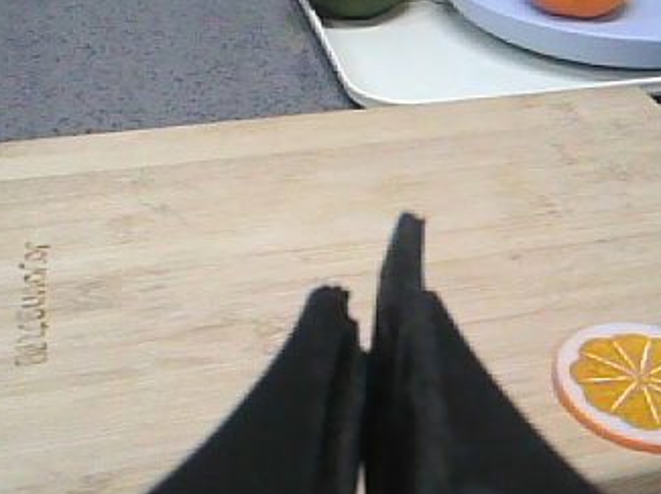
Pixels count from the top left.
**From the camera's viewpoint, is the spot at 332,190 closer in than the spot at 299,356?
[A] Yes
[B] No**
B

**Find the real distance, not the image one, between the spot at 299,356 and the spot at 169,190.
[A] 20 centimetres
[B] 34 centimetres**
B

**What distance separates the spot at 118,141 from the camera?
[A] 27 centimetres
[B] 16 centimetres
[C] 46 centimetres**
C

**Camera distance of the spot at 194,192?
[A] 21 centimetres
[B] 43 centimetres**
B

**Determine whether the spot at 625,188 is positioned at a distance of less than 30 centimetres from the camera.
[A] No
[B] Yes**
A

**what is distance of the spot at 499,281 to the camera
[A] 20 centimetres
[B] 38 centimetres
[C] 11 centimetres**
B

**How far away does the spot at 169,190 sit from the point where this was shot?
[A] 91 centimetres
[B] 43 centimetres**
B

